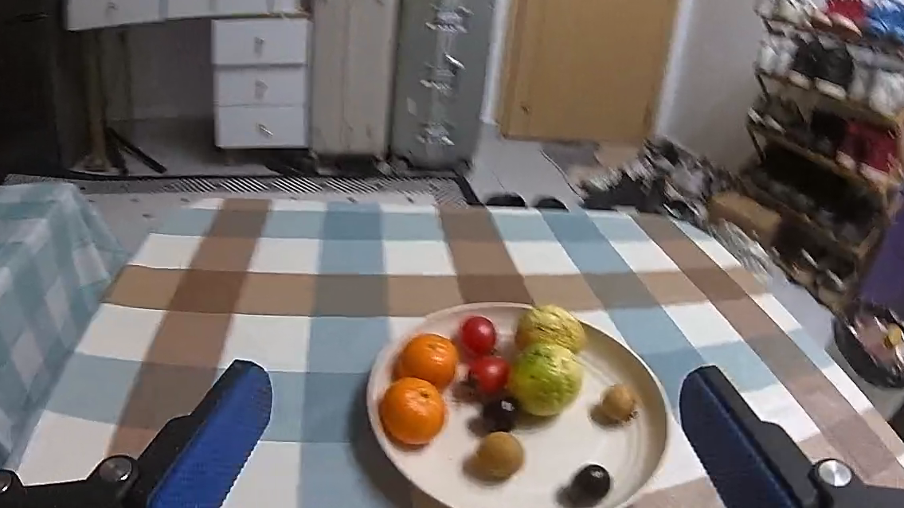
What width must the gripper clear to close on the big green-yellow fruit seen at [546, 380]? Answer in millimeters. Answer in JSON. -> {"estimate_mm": 46}
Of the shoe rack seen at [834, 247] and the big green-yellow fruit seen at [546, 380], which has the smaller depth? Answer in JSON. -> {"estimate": "big green-yellow fruit"}
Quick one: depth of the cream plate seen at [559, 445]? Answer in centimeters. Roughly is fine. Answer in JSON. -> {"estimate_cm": 29}
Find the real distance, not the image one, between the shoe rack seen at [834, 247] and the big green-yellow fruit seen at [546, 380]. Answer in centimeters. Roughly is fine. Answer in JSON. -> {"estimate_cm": 159}
